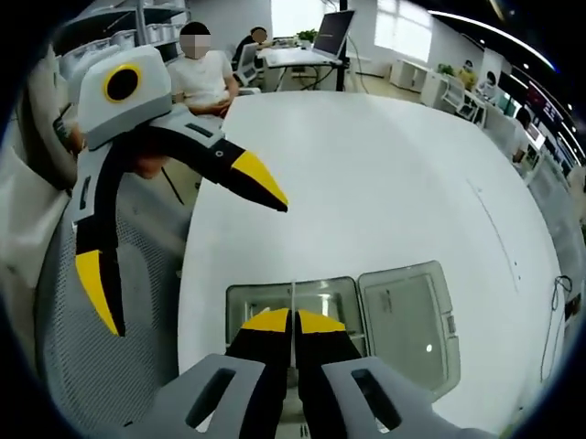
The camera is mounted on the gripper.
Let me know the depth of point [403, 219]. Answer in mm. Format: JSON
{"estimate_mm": 253}

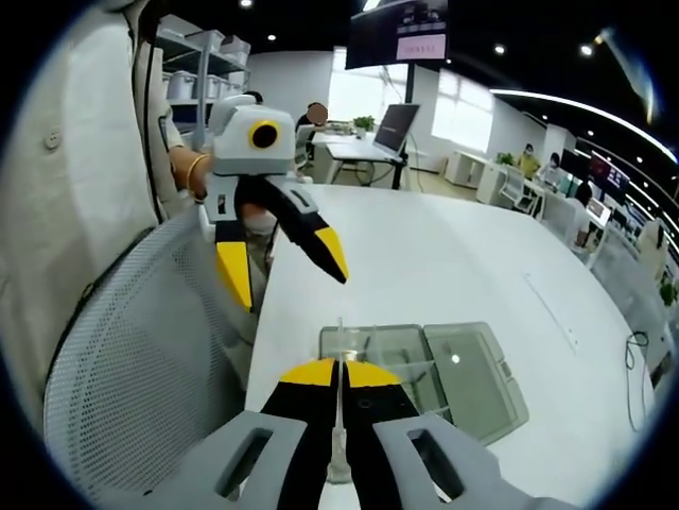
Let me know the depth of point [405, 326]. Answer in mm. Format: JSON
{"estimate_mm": 242}

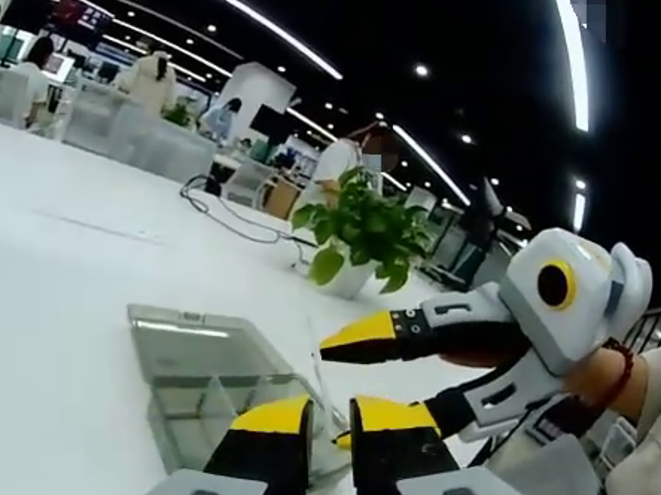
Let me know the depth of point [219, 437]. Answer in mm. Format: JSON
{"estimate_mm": 225}

